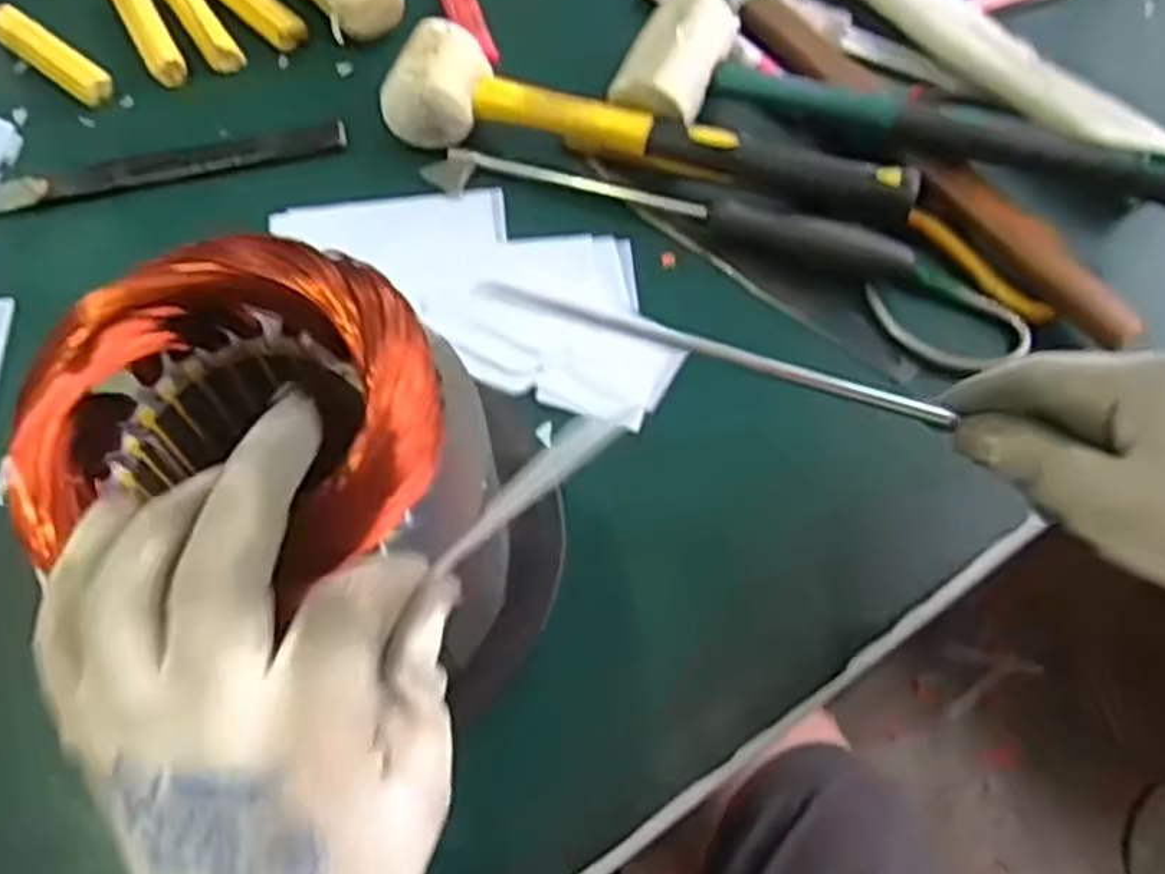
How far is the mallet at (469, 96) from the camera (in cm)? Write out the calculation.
Edges: (397, 55), (898, 219)
True size ≈ 28.0 cm
Apparent size = √((898 - 397)² + (219 - 55)²) = 527 px
Focal length ≈ 980 px
Depth = focal length × true size / apparent size = 980 × 28.0 / 527 = 52.1 cm
